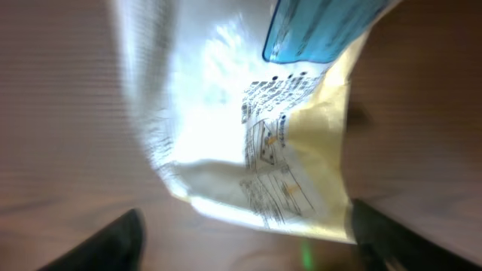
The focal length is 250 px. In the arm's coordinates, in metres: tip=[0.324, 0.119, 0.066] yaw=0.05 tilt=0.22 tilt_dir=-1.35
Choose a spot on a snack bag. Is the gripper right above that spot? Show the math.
Snack bag: at (236, 65)
Where the gripper would land: (235, 118)
Gap right in the image ≈ 0.002 m
Gap up in the image ≈ 0.035 m
Image right, in the arm's axes = (cos(yaw), sin(yaw)) = (cos(0.05), sin(0.05)) = (0.999, 0.050)
Image up, in the arm's axes = (-sin(yaw), cos(yaw)) = (-0.050, 0.999)
Move = gap right · image right + gap up · image up = 0.002 · (0.999, 0.050) + 0.035 · (-0.050, 0.999) = (0.000, 0.035) m
Goal = tip + move = (0.324, 0.119) + (0.000, 0.035) = (0.324, 0.154) m
Length of the move = √(0.000² + 0.035²) = 0.035 m
Lined up (within 0.02 m)? 0.035 ≥ 0.02, so no
